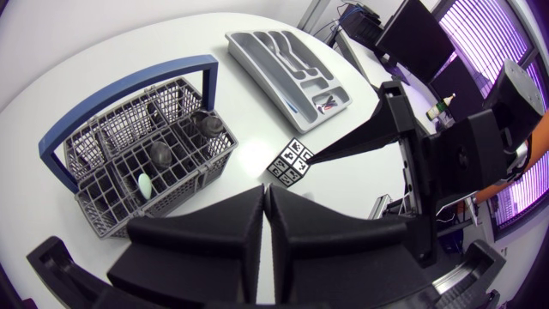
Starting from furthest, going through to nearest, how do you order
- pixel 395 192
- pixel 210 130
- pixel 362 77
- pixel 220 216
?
pixel 362 77 → pixel 395 192 → pixel 210 130 → pixel 220 216

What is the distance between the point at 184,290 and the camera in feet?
0.089

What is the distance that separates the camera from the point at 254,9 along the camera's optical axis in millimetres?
821

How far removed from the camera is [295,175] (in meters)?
0.345

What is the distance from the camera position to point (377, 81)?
878 mm

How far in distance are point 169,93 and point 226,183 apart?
0.604 ft

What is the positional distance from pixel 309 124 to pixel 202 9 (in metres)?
0.625

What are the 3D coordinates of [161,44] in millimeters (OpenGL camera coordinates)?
(-308, 282, -462)

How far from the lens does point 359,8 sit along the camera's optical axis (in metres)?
0.976

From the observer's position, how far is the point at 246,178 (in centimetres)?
36.0

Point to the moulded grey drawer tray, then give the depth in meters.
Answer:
(262, 81), 0.476 meters

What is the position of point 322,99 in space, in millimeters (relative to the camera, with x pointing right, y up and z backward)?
(171, 123, -561)

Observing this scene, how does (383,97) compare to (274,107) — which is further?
(274,107)

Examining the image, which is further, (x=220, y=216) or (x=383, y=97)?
(x=383, y=97)

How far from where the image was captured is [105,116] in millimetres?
195

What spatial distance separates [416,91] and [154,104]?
5.680ft

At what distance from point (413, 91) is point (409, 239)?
60.68 inches

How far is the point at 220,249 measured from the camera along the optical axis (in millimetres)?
38
